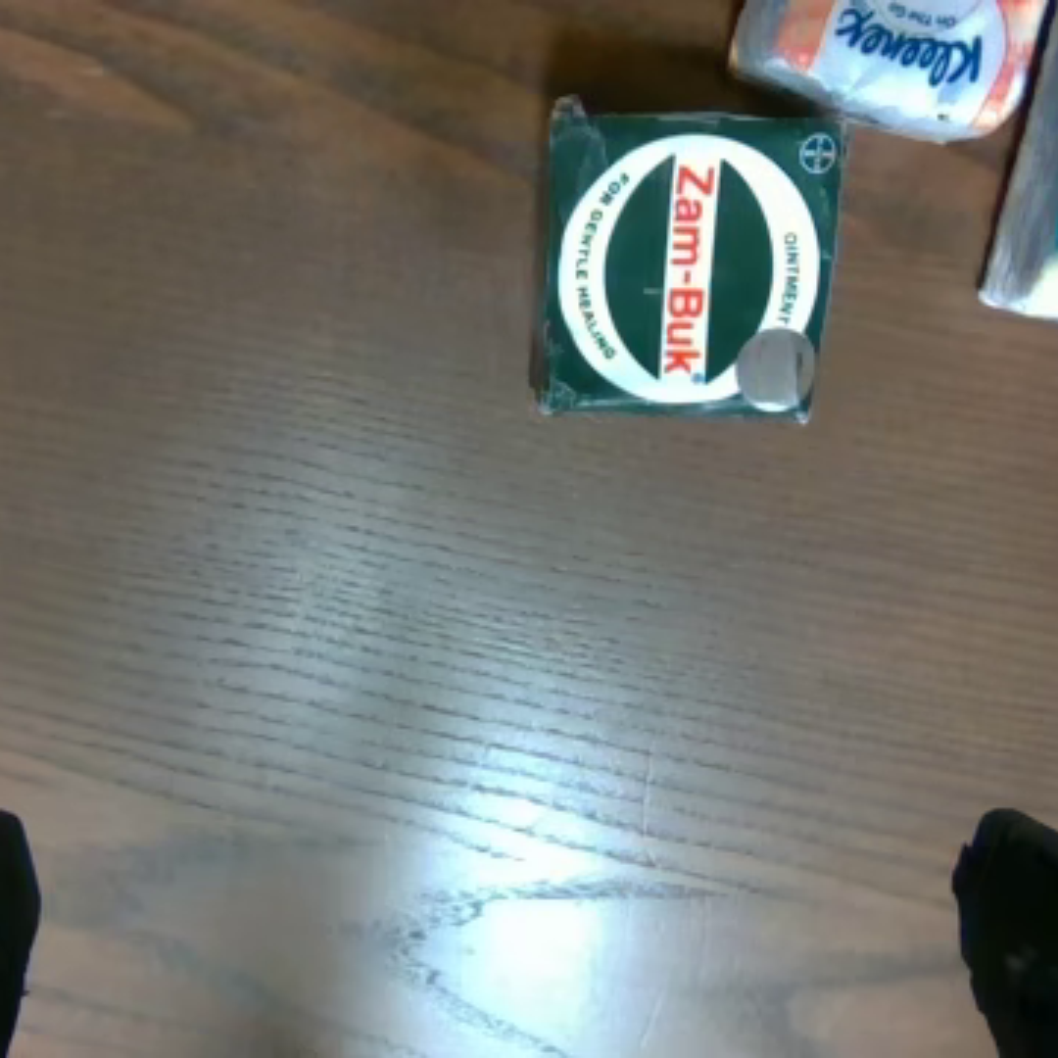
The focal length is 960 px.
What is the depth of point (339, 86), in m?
0.215
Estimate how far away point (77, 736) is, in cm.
26.3
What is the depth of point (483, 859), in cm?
27.1
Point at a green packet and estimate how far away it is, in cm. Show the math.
Position in the image: (692, 245)
Endpoints: (674, 414), (699, 115)
Span in the image = √((699 - 674)² + (414 - 115)²) = 300 px
True span ≈ 6.1 cm
Depth = focal length · true span / span in the image = 960 · 6.1 / 300 = 19.5 cm
